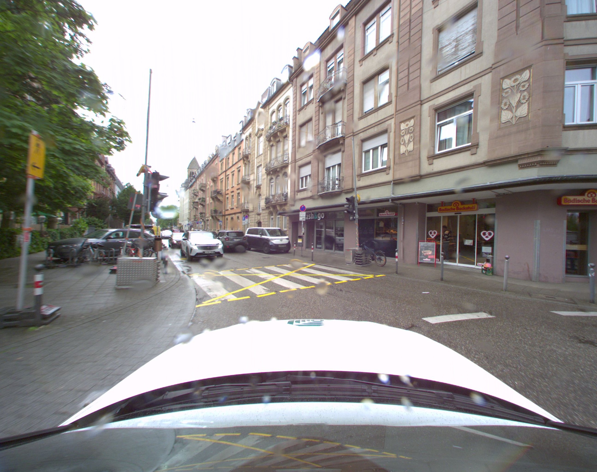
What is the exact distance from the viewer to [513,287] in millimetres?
6445

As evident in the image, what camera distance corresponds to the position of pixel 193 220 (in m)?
58.1

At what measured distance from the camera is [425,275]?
8123mm

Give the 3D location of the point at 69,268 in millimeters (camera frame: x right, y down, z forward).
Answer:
(-8845, 1268, 8461)

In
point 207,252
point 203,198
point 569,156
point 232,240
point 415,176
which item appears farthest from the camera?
point 203,198

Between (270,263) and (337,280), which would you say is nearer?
(337,280)

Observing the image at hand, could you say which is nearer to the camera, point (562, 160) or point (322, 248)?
point (562, 160)

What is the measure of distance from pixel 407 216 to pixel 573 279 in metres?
5.79

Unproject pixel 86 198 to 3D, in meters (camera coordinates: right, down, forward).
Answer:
(-9.69, -1.59, 10.02)

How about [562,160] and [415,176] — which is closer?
[562,160]

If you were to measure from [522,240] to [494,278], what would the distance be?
5.35 feet

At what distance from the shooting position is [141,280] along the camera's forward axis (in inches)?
235

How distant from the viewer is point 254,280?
725 cm

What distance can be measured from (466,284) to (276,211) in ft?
60.2

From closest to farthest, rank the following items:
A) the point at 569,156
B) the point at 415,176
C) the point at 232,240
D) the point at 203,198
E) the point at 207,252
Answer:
1. the point at 569,156
2. the point at 415,176
3. the point at 207,252
4. the point at 232,240
5. the point at 203,198

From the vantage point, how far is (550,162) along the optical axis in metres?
7.34

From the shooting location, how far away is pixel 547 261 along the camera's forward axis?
7287mm

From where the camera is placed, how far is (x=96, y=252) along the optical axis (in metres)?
8.67

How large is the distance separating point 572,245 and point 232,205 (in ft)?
115

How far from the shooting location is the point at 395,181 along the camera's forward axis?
11570 mm

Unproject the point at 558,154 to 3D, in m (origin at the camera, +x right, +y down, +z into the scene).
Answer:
(8.40, -2.58, 7.32)

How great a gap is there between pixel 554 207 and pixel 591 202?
880 millimetres

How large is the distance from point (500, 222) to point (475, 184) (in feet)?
5.57
